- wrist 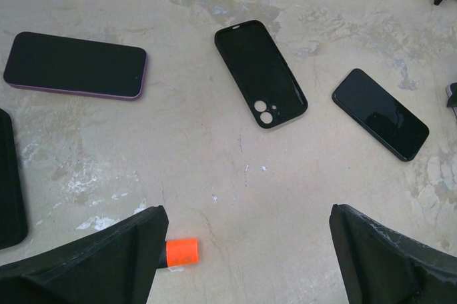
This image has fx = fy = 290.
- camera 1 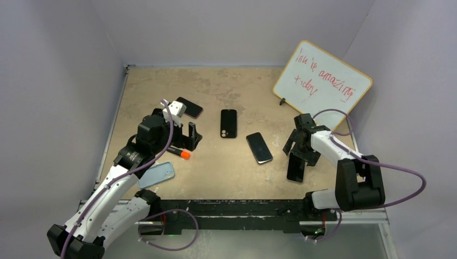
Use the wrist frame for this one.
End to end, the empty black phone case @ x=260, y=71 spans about 15.3 centimeters.
